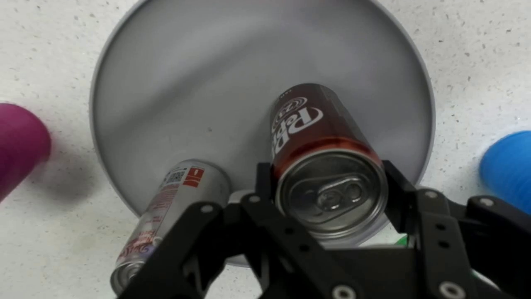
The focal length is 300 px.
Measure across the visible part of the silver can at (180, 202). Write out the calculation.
Real size ≈ 9.8 cm
Endpoints: (120, 253), (219, 169)
Size in pixels = √((219 - 120)² + (253 - 169)²) = 130 px
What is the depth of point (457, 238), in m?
0.087
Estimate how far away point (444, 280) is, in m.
0.071
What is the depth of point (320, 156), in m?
0.141
